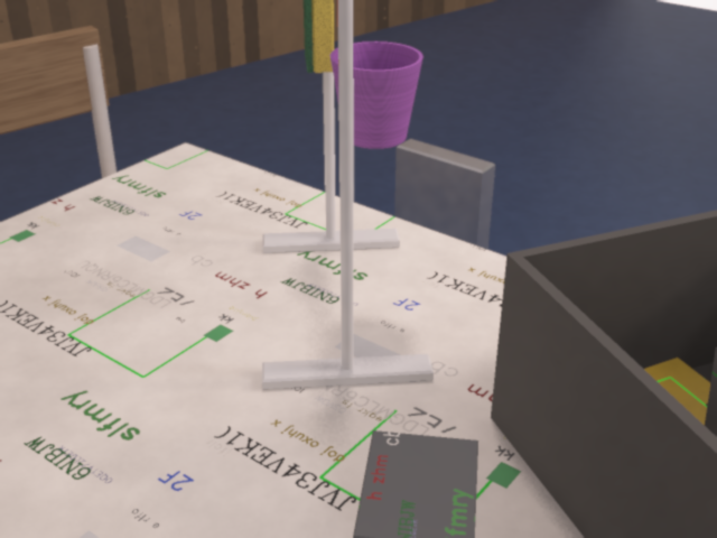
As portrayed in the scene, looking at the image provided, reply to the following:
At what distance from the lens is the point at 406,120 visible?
0.816m

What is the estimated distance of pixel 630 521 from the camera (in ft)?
2.071

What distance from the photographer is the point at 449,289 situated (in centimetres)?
99.7

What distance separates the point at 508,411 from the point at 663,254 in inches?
7.46

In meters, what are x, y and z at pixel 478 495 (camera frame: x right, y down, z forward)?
(0.097, 0.183, 0.733)

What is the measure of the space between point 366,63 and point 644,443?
430mm

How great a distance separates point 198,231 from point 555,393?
555 mm

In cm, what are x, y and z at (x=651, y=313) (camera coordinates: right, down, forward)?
(26.1, 3.9, 81.2)

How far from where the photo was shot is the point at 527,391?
73.9 cm

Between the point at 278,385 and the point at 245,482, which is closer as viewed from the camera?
the point at 245,482

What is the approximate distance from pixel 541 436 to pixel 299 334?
29.1cm

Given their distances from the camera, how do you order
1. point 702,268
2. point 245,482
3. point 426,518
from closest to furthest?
point 426,518 → point 245,482 → point 702,268

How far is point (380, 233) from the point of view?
42.49 inches

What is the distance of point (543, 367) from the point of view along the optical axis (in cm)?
70.5

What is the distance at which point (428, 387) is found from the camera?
2.794 ft

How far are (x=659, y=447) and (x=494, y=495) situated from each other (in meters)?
0.185

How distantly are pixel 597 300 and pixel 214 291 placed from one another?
1.375 ft

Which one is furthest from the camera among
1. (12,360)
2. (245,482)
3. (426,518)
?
(12,360)

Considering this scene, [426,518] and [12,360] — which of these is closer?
[426,518]

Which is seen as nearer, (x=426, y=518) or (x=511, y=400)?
(x=426, y=518)

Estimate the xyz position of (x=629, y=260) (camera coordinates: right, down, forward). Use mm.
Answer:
(228, -7, 769)

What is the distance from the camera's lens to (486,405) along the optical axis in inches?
32.67

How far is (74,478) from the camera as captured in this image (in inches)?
29.50
